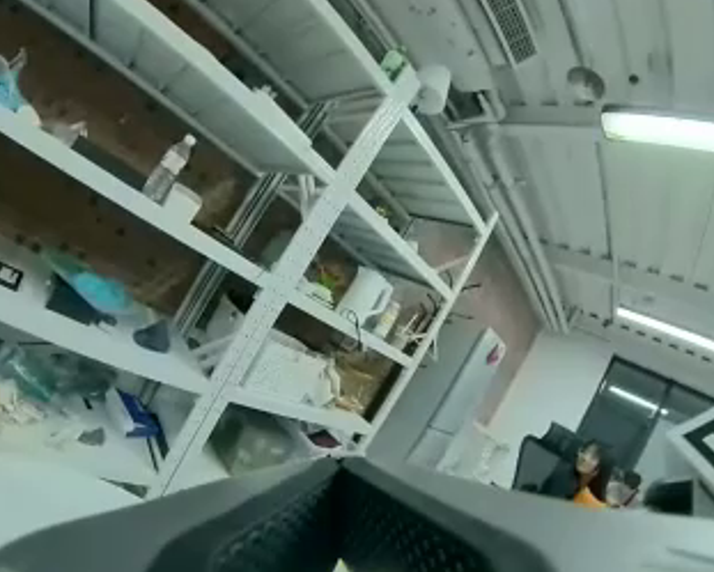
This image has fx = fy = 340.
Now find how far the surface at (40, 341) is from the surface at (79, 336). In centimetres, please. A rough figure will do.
Roughly 50 cm

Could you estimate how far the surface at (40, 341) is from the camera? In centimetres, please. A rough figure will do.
Roughly 100 cm

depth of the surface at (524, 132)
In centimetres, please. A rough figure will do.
Roughly 201 cm

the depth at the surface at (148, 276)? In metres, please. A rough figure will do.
Roughly 1.38 m

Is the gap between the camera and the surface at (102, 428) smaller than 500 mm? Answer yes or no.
No

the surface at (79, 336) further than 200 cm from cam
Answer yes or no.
No

